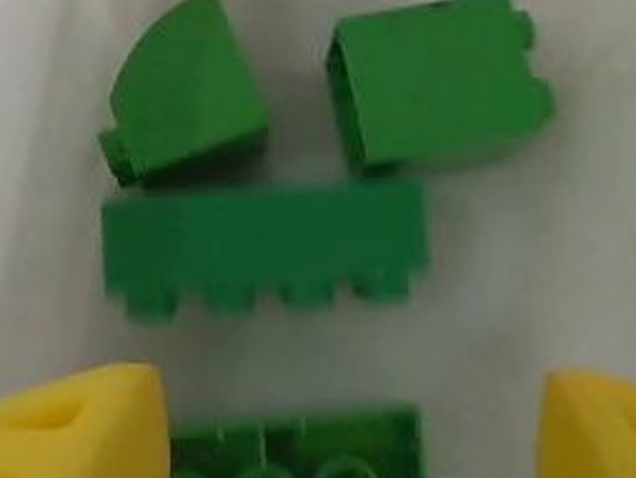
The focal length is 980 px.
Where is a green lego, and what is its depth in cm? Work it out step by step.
Pixel: (184, 98)
Edge pixels: (144, 34), (200, 168)
Span in the image = √((200 − 144)² + (168 − 34)²) = 145 px
Physical span ≈ 2.9 cm
Depth = focal length × physical span / span in the image = 980 × 2.9 / 145 = 19.6 cm
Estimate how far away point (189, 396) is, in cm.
21.3
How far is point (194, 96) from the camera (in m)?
0.197
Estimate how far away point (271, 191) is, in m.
0.193
